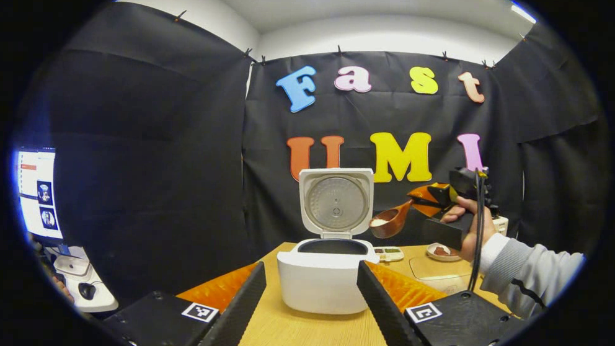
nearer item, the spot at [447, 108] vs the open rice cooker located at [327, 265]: The open rice cooker located at [327, 265].
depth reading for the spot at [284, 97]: 111.5 cm.
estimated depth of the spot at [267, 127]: 109.3 cm.
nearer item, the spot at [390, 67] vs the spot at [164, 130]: The spot at [164, 130].
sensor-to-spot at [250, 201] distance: 106.9 cm.
